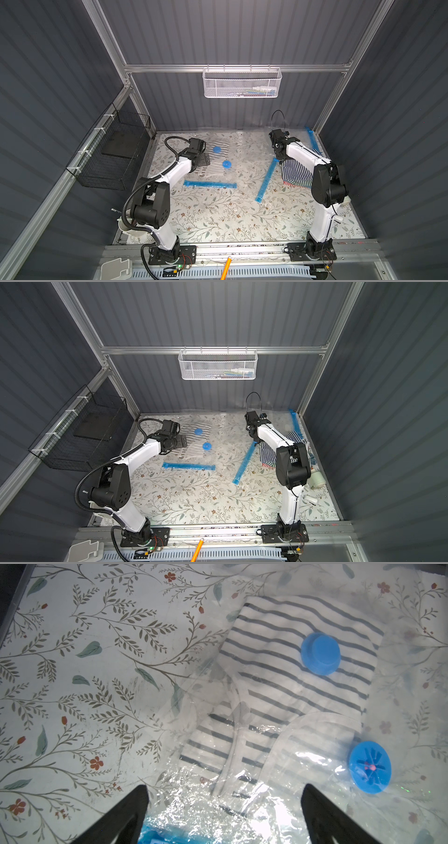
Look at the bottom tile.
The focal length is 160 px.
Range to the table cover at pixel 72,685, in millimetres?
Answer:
Roughly 197 mm.
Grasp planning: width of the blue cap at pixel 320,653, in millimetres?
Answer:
Around 52 mm across.
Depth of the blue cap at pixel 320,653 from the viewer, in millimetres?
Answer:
Roughly 200 mm.
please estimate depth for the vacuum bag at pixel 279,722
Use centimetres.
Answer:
The depth is 19.7 cm.
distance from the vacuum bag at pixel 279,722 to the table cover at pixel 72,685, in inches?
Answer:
Around 10.4 in, point to point.
